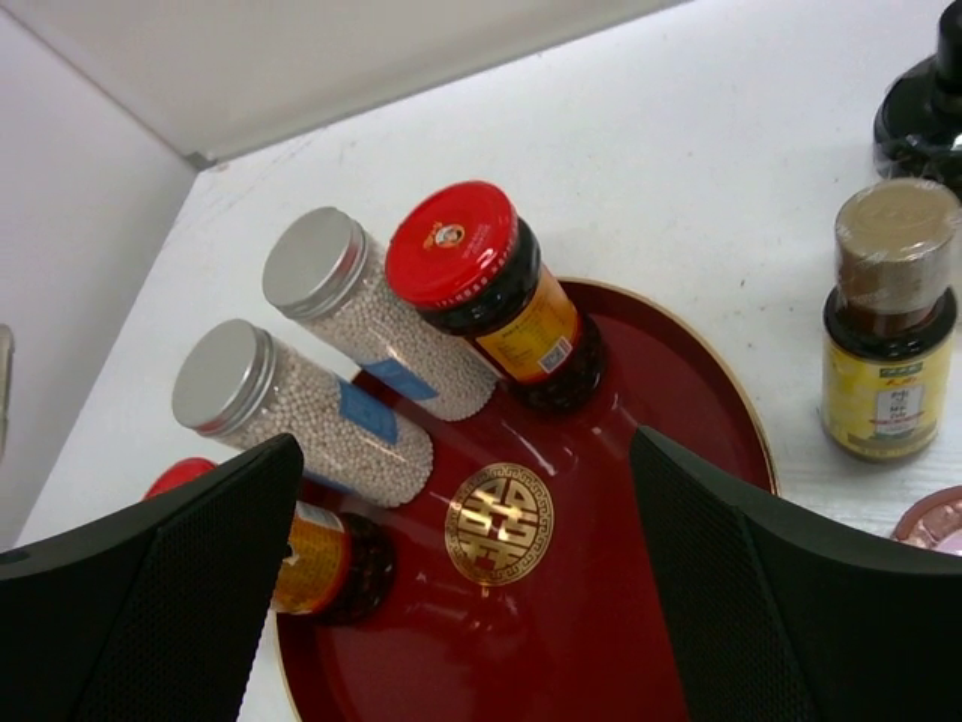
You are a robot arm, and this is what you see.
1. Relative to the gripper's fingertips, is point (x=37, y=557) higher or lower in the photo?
lower
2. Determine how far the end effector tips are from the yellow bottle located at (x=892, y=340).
14.0 centimeters
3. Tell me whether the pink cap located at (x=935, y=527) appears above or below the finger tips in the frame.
below
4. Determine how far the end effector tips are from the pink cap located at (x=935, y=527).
13.1 centimeters
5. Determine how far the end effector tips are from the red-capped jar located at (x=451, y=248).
13.0 centimeters
